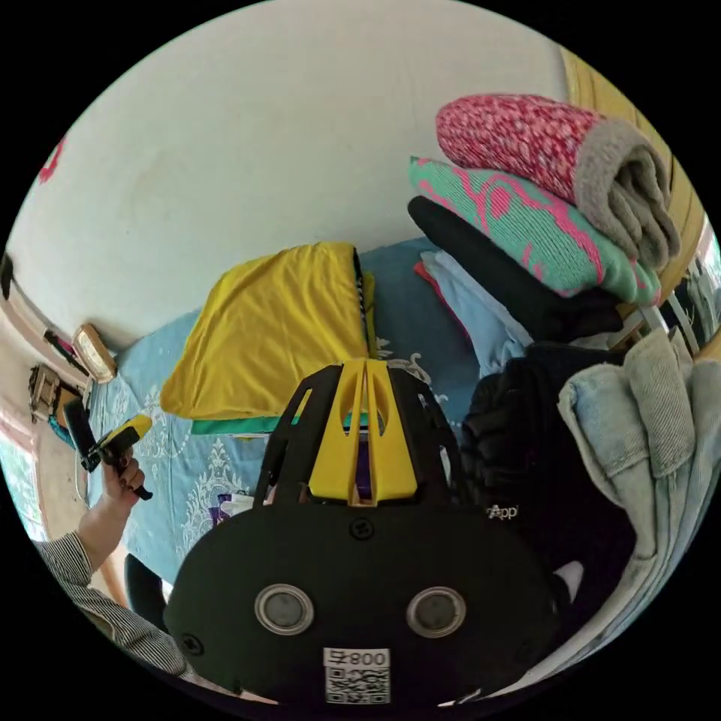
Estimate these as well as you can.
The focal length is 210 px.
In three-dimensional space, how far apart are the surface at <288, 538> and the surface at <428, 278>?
60.6cm
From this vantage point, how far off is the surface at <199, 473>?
42.5cm
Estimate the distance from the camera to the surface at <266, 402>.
31.6cm
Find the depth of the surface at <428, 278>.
53.7cm
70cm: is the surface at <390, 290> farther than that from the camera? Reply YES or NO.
NO
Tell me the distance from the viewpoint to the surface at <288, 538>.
4.1cm
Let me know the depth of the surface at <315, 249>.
43.0cm
